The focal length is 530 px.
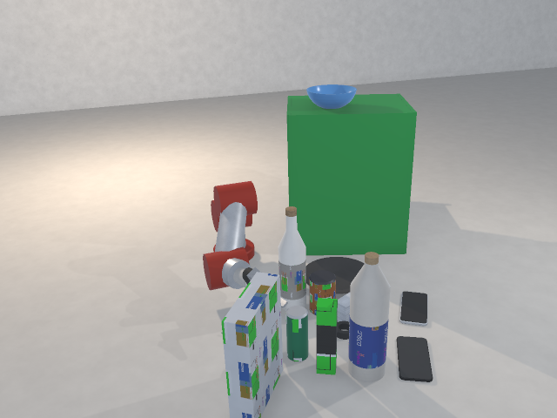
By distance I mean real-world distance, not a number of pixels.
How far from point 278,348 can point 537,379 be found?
0.60m

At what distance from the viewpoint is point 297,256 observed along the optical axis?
1.42 meters

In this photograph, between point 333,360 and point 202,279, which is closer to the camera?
point 333,360

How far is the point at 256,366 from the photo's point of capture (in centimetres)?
106.7

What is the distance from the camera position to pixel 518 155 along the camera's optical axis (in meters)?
2.69

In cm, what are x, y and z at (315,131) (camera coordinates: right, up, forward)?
(11.3, 23.8, 161.1)

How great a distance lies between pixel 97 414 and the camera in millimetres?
1158

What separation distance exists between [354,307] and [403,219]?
63.8 centimetres

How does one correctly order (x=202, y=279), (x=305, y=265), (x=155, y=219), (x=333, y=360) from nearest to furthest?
1. (x=333, y=360)
2. (x=305, y=265)
3. (x=202, y=279)
4. (x=155, y=219)

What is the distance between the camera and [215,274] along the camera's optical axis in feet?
4.79

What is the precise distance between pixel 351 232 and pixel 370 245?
0.08 m

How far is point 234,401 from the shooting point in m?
1.09

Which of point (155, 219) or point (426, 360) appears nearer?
point (426, 360)

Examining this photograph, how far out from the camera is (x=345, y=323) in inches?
55.01

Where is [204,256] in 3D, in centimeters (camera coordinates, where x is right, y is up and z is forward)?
(-21.2, -13.5, 150.8)

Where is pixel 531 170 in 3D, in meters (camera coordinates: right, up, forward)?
(1.202, 0.184, 2.482)

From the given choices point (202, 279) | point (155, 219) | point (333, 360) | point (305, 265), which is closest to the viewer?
point (333, 360)

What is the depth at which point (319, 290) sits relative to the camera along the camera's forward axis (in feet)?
4.67

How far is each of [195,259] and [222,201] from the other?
0.976 ft

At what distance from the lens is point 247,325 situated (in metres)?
1.00

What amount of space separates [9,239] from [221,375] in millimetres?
1149

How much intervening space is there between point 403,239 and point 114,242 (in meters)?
1.02
